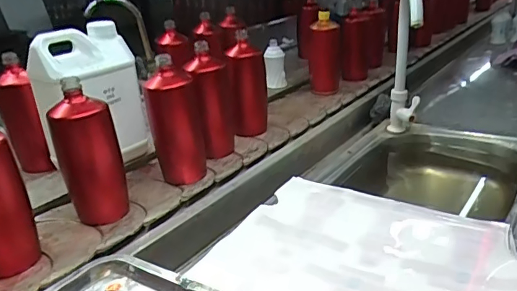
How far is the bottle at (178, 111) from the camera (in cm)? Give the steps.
Edges: (162, 53), (185, 185)
Real span ≈ 22.6 cm
Apparent span = √((185 - 162)² + (185 - 53)²) = 134 px
Focal length ≈ 470 px
Distance = focal length · real span / apparent span = 470 · 22.6 / 134 = 79.3 cm
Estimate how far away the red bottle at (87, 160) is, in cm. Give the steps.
Edges: (68, 77), (107, 224)
Real span ≈ 22.1 cm
Apparent span = √((107 - 68)² + (224 - 77)²) = 152 px
Distance = focal length · real span / apparent span = 470 · 22.1 / 152 = 68.3 cm
